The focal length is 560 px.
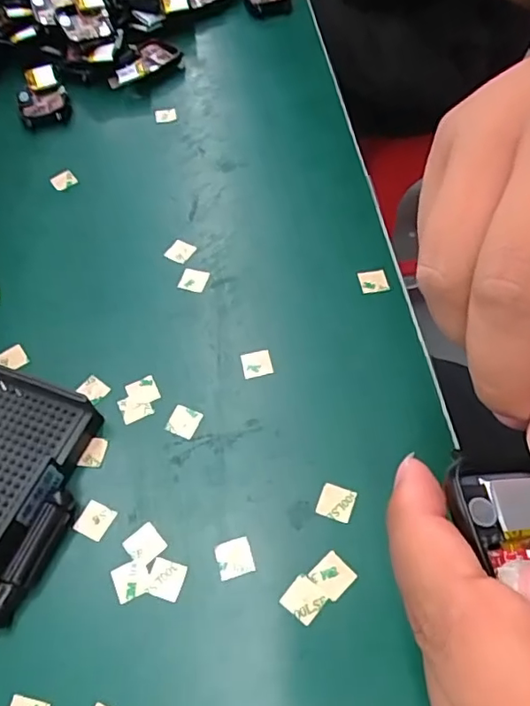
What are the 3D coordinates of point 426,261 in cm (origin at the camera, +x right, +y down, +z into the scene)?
(4.2, -2.4, 14.5)

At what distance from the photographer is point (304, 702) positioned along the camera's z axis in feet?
0.70

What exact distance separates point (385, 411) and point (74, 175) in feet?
0.89

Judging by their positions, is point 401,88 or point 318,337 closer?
point 318,337

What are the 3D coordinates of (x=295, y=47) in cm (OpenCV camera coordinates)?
(2.6, -25.7, 47.4)

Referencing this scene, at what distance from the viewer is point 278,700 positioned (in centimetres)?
21.4

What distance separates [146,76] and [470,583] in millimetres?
439

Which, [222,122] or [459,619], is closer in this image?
[459,619]

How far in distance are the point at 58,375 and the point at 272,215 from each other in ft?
0.54

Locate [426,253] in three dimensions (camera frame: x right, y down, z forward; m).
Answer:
(0.042, -0.026, 0.145)

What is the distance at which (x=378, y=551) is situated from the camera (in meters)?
0.24

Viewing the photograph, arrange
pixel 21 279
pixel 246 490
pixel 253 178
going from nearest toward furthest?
pixel 246 490
pixel 21 279
pixel 253 178

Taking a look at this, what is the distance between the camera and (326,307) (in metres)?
0.32

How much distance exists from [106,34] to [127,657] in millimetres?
441

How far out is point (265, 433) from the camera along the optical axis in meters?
0.28

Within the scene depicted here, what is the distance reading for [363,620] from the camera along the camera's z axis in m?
0.23

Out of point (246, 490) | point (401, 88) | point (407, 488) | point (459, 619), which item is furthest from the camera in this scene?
point (401, 88)

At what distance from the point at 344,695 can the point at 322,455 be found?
100 millimetres

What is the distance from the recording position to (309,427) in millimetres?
277

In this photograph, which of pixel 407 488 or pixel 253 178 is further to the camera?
pixel 253 178

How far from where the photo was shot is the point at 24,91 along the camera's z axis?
17.08 inches

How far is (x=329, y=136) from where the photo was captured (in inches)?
16.43

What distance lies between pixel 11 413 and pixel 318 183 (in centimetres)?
24.0
